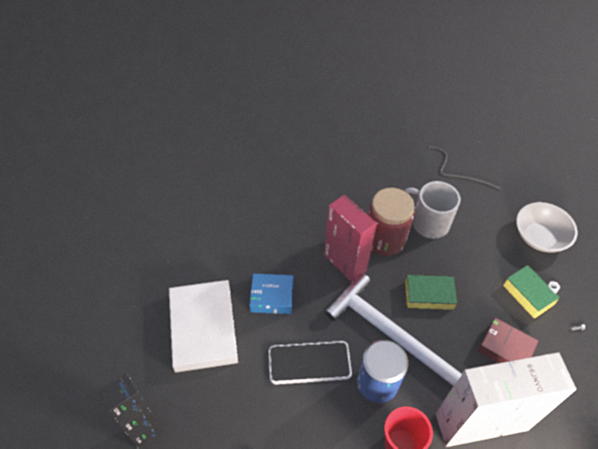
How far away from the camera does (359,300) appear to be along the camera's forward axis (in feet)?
3.70

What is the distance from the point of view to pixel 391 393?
1006 mm

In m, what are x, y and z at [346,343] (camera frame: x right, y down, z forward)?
(0.088, 0.222, 1.096)

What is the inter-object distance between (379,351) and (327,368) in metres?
0.13

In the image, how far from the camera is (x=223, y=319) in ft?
3.60

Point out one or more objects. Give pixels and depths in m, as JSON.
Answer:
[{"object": "can", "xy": [381, 370], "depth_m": 0.961}, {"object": "sponge", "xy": [531, 291], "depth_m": 1.142}]

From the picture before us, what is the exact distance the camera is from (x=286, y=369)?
3.494 feet

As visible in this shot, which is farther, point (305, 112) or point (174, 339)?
point (305, 112)

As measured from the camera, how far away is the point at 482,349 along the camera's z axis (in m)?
1.08

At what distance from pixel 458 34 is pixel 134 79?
2.933 ft

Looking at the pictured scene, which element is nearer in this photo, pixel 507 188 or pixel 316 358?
pixel 316 358

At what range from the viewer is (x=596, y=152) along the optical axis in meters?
1.40

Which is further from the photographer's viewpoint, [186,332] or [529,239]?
[529,239]

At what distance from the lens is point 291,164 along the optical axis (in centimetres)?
135.8

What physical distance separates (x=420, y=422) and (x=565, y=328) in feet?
1.24

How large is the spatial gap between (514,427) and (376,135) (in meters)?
0.72

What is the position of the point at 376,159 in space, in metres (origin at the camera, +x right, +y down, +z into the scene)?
(0.180, -0.152, 1.370)

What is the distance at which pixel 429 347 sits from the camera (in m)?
1.10
